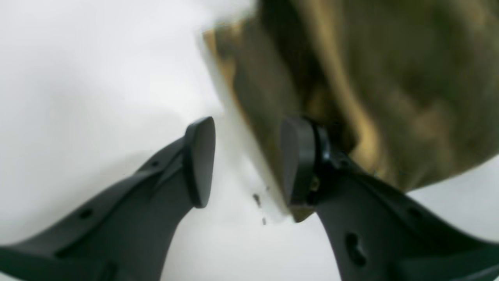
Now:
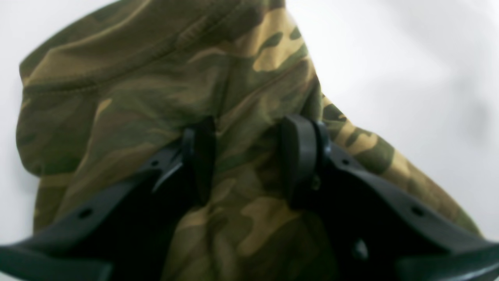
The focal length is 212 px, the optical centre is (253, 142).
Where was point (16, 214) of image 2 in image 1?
[129, 166]
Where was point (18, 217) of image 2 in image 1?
[130, 168]
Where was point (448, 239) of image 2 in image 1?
on the gripper
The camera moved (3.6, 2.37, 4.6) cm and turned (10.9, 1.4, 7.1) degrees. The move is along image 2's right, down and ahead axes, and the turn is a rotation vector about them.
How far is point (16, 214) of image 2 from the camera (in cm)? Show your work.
In image 1: (129, 166)
Lens distortion: too large to triangulate
Estimated depth ≈ 12.2 cm
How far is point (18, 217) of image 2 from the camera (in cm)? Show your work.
In image 1: (130, 168)
Lens distortion: too large to triangulate
Estimated depth ≈ 12.2 cm
